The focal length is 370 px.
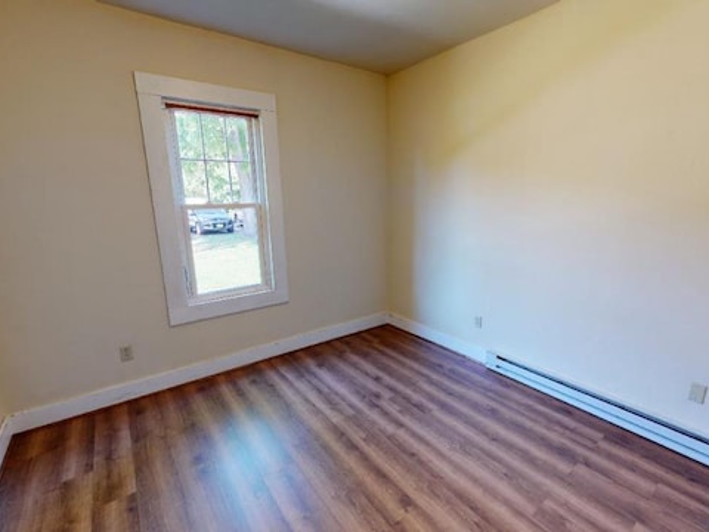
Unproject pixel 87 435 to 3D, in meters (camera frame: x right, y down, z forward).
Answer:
(-1.56, 1.00, 2.34)

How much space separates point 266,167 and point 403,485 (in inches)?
95.1

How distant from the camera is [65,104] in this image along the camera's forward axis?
2309 millimetres

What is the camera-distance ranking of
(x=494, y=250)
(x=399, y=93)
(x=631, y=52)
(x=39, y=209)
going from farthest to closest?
(x=399, y=93) → (x=494, y=250) → (x=39, y=209) → (x=631, y=52)

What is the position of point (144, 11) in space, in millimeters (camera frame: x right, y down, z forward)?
(-1285, -1580, 2418)

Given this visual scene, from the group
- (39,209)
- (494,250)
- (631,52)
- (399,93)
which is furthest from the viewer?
(399,93)

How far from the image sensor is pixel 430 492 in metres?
1.73

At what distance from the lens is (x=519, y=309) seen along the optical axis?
2.66 metres

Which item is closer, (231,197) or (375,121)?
(231,197)

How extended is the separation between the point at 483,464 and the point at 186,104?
2.95 metres

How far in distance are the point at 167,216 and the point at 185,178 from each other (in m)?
0.31

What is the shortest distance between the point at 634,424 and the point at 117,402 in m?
3.29

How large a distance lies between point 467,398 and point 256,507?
146 centimetres

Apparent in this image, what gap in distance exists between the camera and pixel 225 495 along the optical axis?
182 centimetres

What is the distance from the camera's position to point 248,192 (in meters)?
3.06

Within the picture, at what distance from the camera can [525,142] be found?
2.44 metres

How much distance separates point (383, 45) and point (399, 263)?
193 centimetres

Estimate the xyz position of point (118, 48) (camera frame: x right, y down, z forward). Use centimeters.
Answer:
(-142, -134, 241)

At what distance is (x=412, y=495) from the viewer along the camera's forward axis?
1.72m

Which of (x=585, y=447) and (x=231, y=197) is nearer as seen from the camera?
(x=585, y=447)

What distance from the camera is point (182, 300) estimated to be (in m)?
2.82

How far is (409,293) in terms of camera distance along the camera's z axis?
12.1 ft
